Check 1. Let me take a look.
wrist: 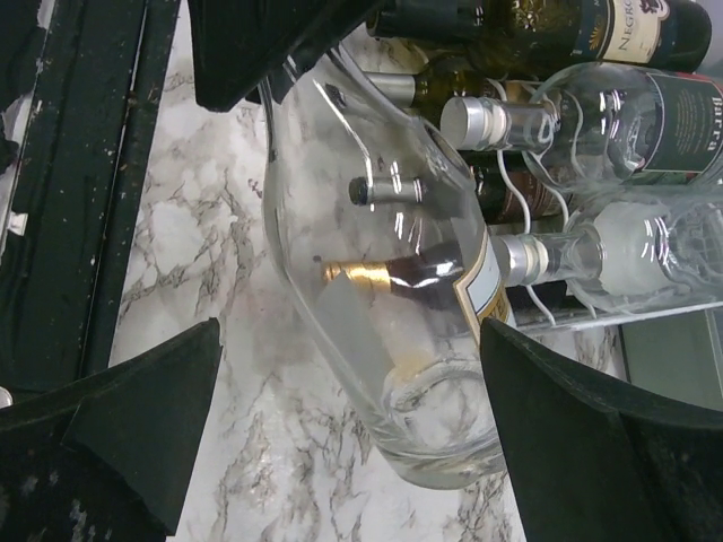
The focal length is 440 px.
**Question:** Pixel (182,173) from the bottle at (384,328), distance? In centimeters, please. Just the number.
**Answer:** 27.0

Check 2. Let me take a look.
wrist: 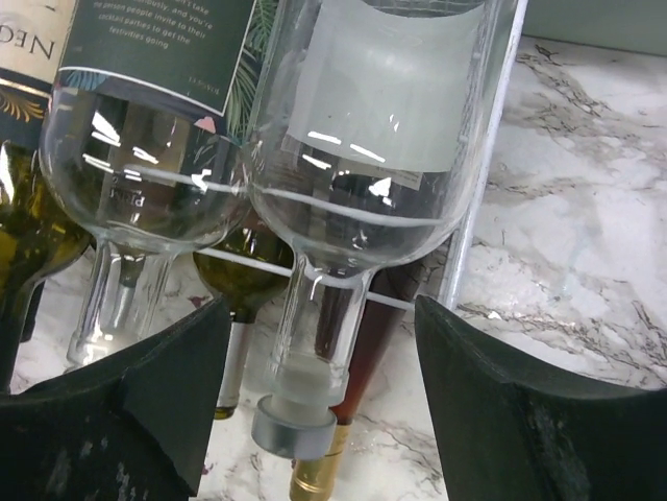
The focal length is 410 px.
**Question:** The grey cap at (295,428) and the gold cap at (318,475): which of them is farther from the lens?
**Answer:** gold cap

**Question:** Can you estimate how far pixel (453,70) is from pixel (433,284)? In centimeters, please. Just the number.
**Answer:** 16.1

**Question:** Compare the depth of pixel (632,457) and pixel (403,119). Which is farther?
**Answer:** pixel (403,119)

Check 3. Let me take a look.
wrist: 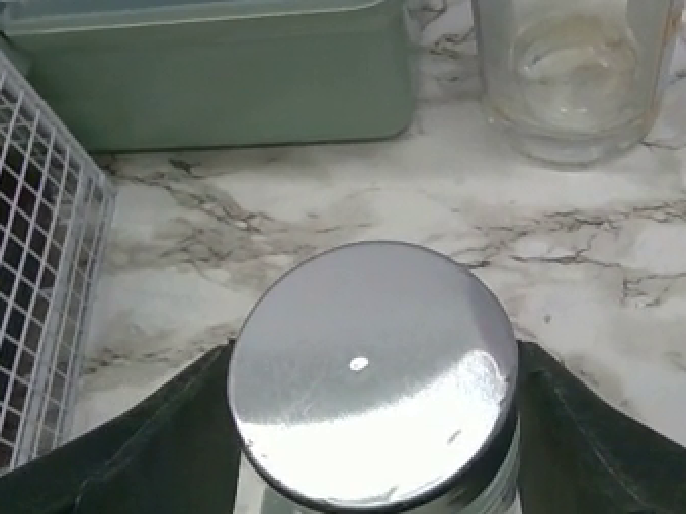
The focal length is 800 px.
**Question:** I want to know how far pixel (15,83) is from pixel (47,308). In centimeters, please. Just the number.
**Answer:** 9.6

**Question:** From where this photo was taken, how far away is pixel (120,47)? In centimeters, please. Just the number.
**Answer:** 33.9

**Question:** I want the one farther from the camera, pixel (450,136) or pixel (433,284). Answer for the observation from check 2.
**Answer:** pixel (433,284)

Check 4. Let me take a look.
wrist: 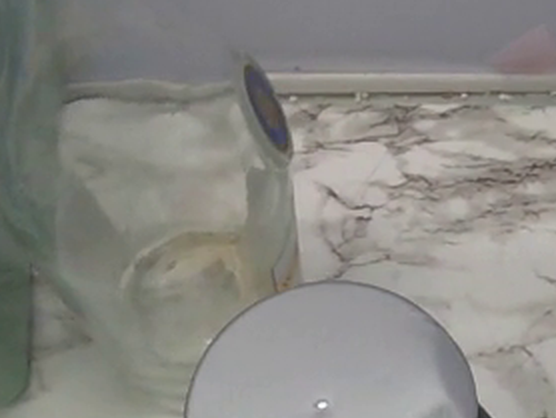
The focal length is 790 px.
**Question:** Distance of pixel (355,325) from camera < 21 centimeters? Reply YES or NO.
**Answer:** YES

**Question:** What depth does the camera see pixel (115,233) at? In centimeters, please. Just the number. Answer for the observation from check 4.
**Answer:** 24.7

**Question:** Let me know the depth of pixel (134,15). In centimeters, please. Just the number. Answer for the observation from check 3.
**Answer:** 32.0

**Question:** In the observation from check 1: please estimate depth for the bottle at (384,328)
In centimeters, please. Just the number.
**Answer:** 17.2

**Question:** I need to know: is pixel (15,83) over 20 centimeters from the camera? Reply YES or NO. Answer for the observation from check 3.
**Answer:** YES

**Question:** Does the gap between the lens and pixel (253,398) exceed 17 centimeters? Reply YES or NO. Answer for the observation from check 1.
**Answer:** YES

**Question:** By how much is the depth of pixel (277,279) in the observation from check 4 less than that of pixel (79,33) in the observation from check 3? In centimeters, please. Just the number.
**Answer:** 5.2

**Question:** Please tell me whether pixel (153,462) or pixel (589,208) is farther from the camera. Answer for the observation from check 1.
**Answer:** pixel (589,208)

